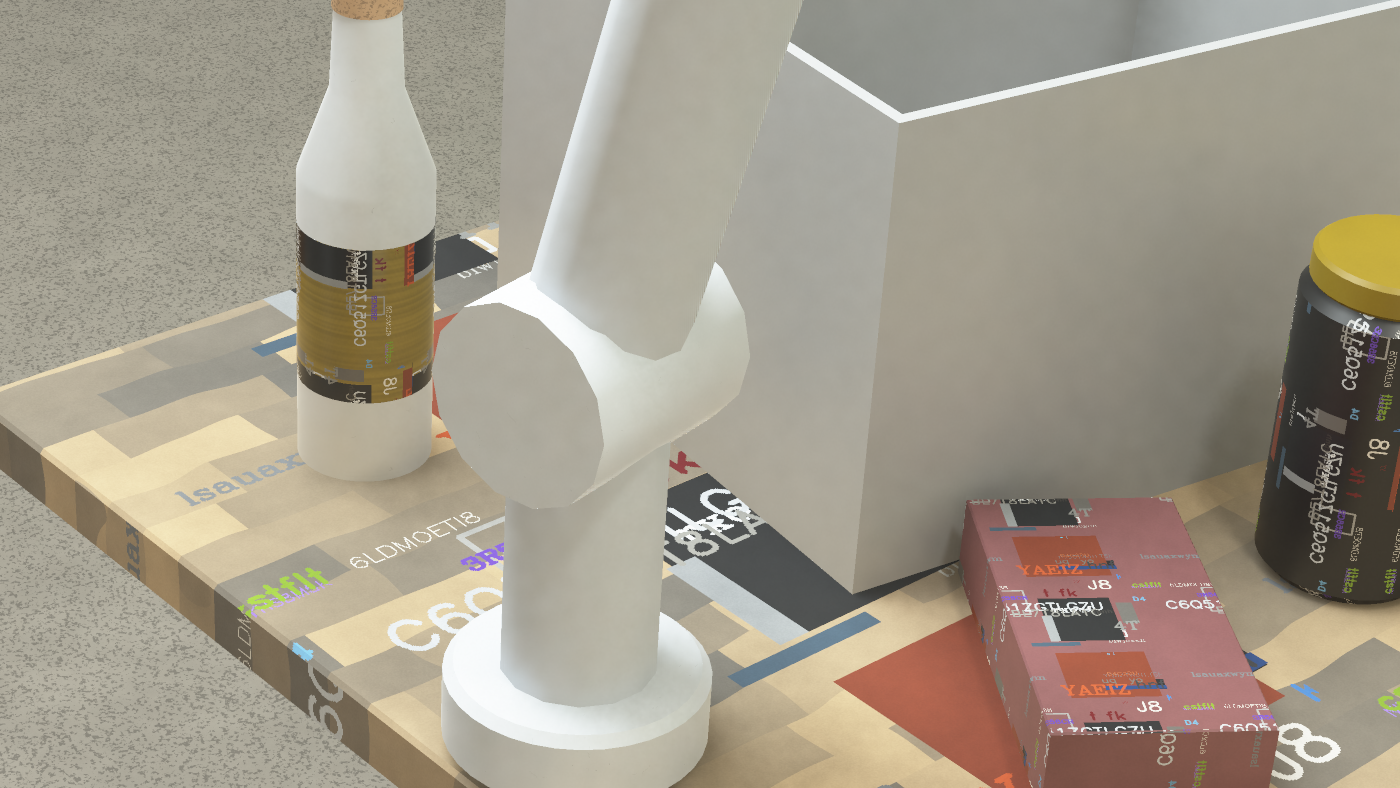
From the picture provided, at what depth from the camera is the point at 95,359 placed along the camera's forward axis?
146.4cm

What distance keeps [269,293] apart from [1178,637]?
6.239 feet

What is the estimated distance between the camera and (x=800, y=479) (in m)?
1.343

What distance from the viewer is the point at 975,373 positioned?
1310mm

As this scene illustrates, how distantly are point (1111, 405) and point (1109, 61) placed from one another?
382mm

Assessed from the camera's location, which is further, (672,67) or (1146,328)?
(1146,328)

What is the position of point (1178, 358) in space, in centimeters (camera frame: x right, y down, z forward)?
(21.1, -1.6, 137.9)

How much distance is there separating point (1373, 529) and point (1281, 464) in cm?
4.8

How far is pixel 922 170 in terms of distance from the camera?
4.063 feet

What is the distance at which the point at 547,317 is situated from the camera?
1.096 metres

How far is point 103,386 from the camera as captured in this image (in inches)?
56.81

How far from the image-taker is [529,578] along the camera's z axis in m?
1.167

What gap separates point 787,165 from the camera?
1294mm

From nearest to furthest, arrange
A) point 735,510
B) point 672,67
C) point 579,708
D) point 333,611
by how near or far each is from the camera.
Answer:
point 672,67
point 579,708
point 333,611
point 735,510

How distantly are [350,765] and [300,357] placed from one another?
3.505ft

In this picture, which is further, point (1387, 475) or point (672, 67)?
point (1387, 475)

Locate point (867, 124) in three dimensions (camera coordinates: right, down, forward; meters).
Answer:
(0.066, -0.106, 1.238)
